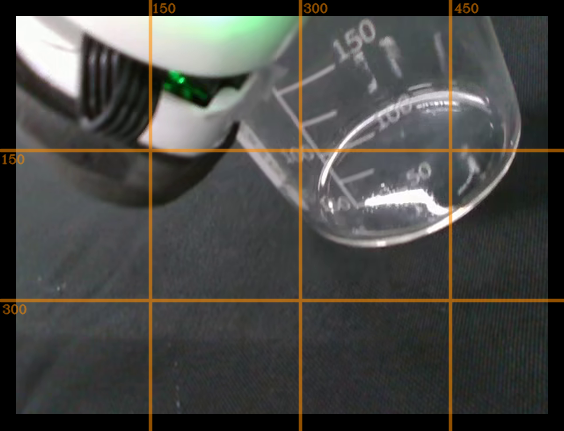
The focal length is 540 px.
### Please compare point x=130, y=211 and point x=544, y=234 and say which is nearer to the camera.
point x=544, y=234

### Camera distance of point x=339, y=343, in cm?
about 12.7 cm

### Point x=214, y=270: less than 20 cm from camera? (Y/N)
Y

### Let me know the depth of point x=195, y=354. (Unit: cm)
about 15.1 cm

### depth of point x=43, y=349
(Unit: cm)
about 19.4 cm

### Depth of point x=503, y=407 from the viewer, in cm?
about 9.9 cm

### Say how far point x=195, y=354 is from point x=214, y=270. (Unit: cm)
about 3.0 cm

